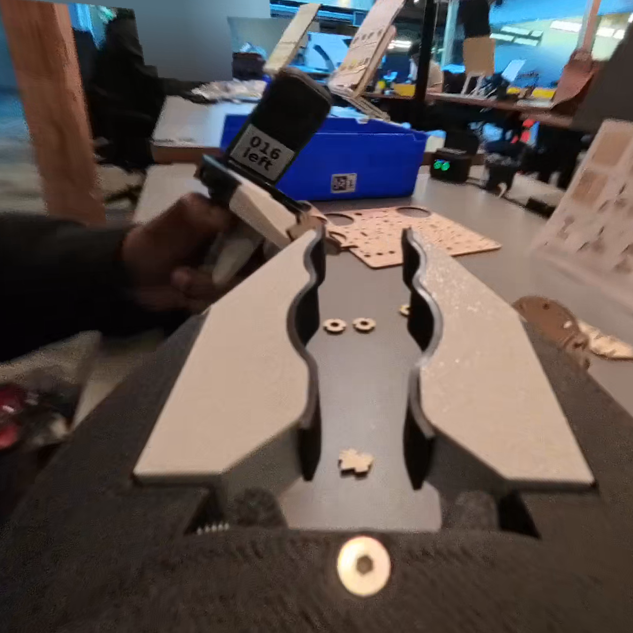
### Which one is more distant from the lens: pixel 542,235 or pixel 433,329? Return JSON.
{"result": "pixel 542,235"}

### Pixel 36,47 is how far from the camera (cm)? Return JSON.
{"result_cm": 159}

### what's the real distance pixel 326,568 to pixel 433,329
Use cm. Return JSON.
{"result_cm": 5}

